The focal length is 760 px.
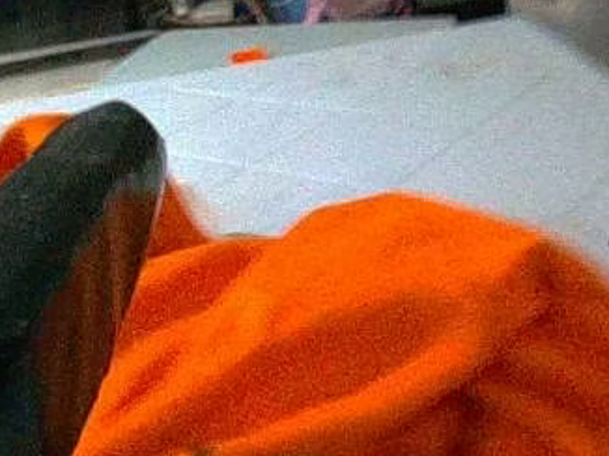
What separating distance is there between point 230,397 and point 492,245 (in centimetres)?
8.4

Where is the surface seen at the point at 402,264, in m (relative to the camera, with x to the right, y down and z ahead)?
(0.027, 0.010, 0.212)

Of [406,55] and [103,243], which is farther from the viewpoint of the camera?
[406,55]

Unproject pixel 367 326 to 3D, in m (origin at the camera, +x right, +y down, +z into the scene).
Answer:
(0.016, 0.025, 0.194)

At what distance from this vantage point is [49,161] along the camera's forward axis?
84 mm

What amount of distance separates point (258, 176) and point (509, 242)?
0.31 metres

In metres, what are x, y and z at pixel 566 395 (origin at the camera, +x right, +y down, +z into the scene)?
(0.069, 0.044, 0.203)

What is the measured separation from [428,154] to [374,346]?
334 mm

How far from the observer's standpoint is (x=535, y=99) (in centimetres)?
56.7

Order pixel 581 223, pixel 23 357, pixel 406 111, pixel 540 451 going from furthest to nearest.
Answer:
pixel 406 111
pixel 581 223
pixel 540 451
pixel 23 357

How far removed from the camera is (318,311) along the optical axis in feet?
0.64

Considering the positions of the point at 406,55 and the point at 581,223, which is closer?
the point at 581,223

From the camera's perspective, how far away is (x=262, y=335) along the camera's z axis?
0.626 ft

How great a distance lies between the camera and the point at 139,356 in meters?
0.21

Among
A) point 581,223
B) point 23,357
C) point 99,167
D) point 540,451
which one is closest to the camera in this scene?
point 23,357

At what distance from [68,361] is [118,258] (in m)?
0.02

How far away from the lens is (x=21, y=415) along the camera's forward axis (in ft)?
0.22

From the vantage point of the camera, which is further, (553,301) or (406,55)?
(406,55)

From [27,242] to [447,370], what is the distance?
0.14 m

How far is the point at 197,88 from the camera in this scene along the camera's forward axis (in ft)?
2.21

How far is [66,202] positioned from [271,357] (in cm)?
12.0

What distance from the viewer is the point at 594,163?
471 mm

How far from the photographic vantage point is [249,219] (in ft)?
1.54
